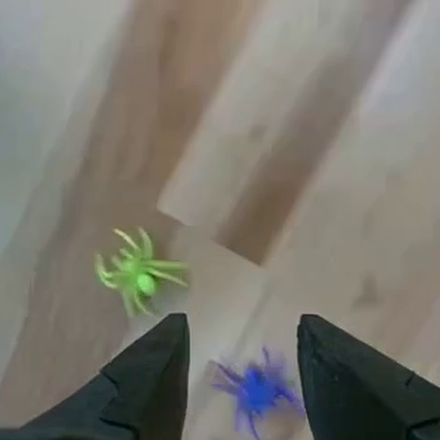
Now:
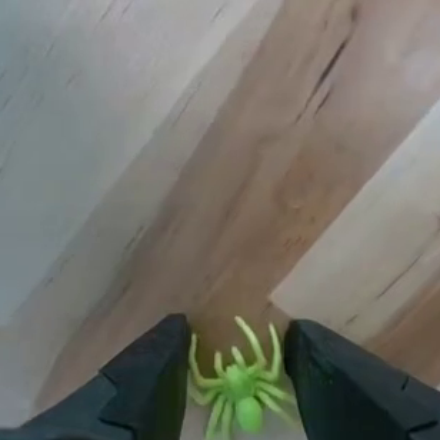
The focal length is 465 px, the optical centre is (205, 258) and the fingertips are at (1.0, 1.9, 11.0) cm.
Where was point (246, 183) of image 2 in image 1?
[127, 137]
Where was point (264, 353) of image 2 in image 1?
[138, 245]
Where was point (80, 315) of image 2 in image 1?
[42, 247]
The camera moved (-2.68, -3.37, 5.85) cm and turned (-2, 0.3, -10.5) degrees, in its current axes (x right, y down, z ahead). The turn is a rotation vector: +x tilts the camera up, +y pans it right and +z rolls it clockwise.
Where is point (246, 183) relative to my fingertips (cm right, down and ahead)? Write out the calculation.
Same point in image 1: (127, 137)
Lens distortion: small
With the camera's turn undone = (127, 137) rotated by (2, -0.3, 10.5) degrees = (149, 107)
Shift in x = 149 - 246 = -97 px
Pixels from centre = 149 - 205 = -56 px
Depth = (focal length * move right - pixels from centre * move ahead) / shift = (465 * (-2.68) - (-56) * 5.85) / (-97) = (-1246.2 - (-327.6)) / (-97) = -918.6 / (-97) = 9.5 cm
Right of the camera = (x - centre x) * depth / focal length = (246 - 205) * 9.5 / 465 = 0.8 cm
Down from the camera = (y - centre y) * depth / focal length = (183 - 258) * 9.5 / 465 = -1.5 cm
Offset = (right, down, depth) - fingertips = (0.8, -1.5, 9.5) - (1.0, 1.9, 11.0) = (-0.2, -3.4, -1.5) cm
If I closed now, would that point be between the fingertips? no
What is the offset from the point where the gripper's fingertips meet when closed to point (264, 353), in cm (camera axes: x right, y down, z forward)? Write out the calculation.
Same point in image 1: (138, 245)
Lens distortion: small
With the camera's turn undone = (138, 245) rotated by (2, -0.3, 10.5) degrees = (140, 217)
Shift in y = 217 - 353 = -136 px
Pixels from centre = 217 - 258 = -41 px
Depth = (focal length * move down - pixels from centre * move ahead) / shift = (465 * (-3.37) - (-41) * 5.85) / (-136) = (-1567.05 - (-239.85)) / (-136) = -1327.2 / (-136) = 9.8 cm
Right of the camera = (x - centre x) * depth / focal length = (264 - 205) * 9.8 / 465 = 1.2 cm
Down from the camera = (y - centre y) * depth / focal length = (353 - 258) * 9.8 / 465 = 2.0 cm
Offset = (right, down, depth) - fingertips = (1.2, 2.0, 9.8) - (1.0, 1.9, 11.0) = (0.2, 0.1, -1.2) cm
If I closed now, would that point be between the fingertips? yes
